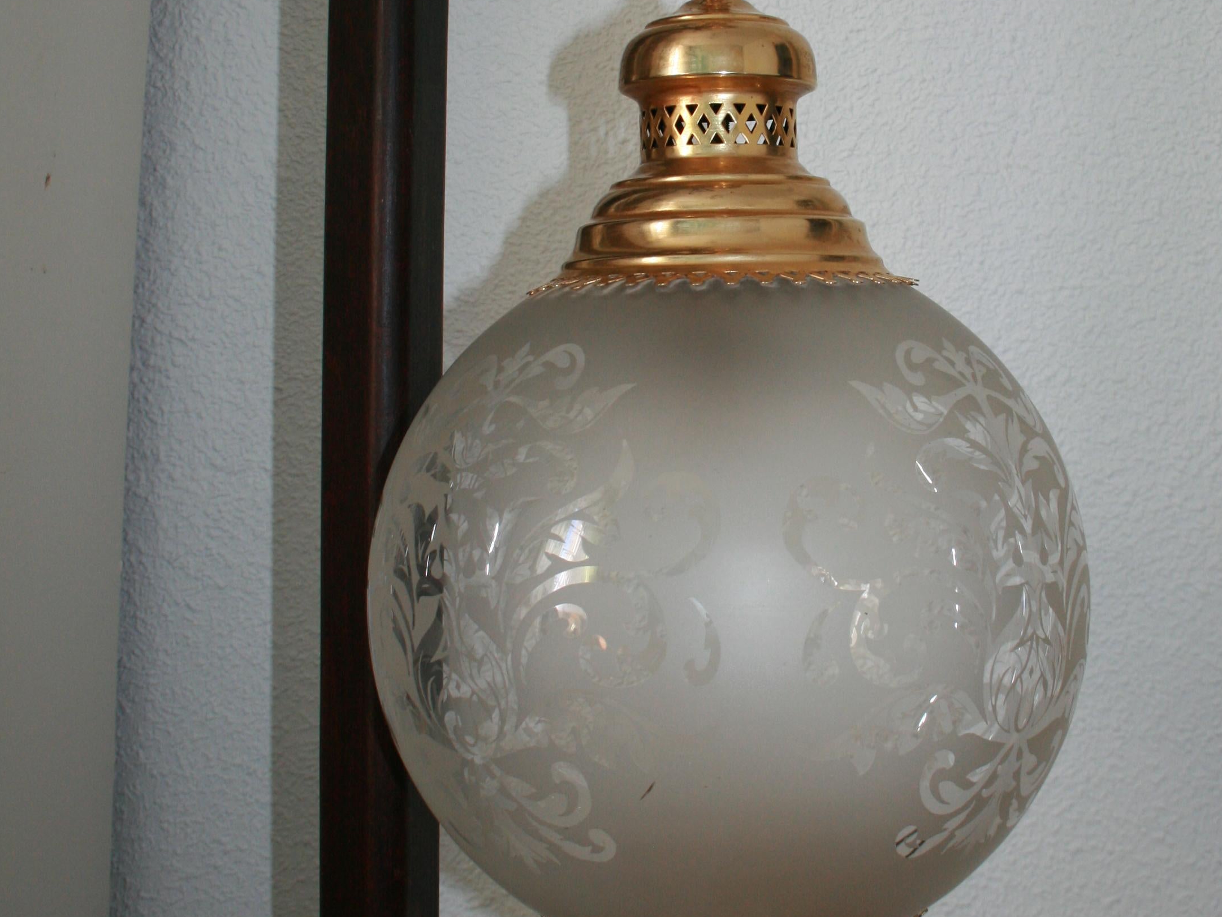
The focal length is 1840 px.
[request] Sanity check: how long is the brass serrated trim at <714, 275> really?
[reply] Somewhere around 0.162m.
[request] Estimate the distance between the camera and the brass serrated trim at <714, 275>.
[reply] Somewhere near 0.741m.
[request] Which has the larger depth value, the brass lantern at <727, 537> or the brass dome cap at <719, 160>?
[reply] The brass dome cap is the more distant one.
